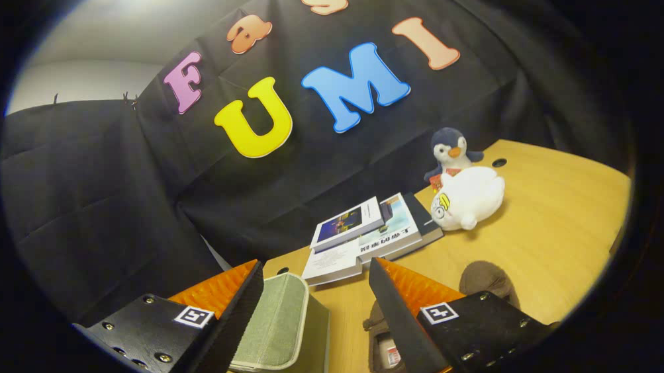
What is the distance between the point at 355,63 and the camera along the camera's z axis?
0.71 metres

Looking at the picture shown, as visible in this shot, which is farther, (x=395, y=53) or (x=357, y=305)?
(x=395, y=53)

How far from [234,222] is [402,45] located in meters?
1.16

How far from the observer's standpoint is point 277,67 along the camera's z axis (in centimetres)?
74.9

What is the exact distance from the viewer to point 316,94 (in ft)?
2.52

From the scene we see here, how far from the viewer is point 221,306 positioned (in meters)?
0.08

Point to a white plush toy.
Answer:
(469, 197)

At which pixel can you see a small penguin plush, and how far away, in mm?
(449, 152), 503 mm

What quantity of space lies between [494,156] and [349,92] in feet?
2.00

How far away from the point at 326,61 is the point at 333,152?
0.42m

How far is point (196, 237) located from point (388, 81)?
47.61 inches

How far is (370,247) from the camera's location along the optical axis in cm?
49.7

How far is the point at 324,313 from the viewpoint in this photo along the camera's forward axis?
0.39m

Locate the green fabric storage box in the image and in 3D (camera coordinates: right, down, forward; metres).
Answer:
(284, 328), at (-0.069, 0.264, 0.272)

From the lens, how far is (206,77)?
0.78 meters

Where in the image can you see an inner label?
[391, 354]

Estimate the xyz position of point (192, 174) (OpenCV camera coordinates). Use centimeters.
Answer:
(-68.0, -5.9, 90.5)

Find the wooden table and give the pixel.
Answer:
(549, 222)

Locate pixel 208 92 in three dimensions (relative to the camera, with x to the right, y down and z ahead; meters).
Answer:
(-0.571, -0.502, 0.802)

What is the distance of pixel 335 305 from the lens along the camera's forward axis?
1.441 feet

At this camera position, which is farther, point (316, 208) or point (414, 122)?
point (316, 208)

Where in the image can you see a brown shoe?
[485,278]
